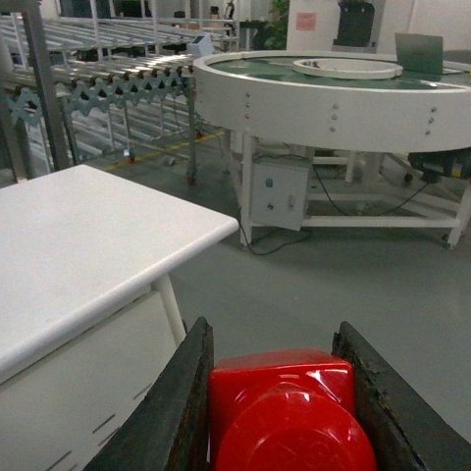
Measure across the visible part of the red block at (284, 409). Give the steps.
True span ≈ 2.9 cm
Opposite edges: (210, 409), (354, 409)
Span in pixels = 354 - 210 = 144 px
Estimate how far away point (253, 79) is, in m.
1.618
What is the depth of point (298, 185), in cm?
178.5
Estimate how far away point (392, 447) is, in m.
0.064
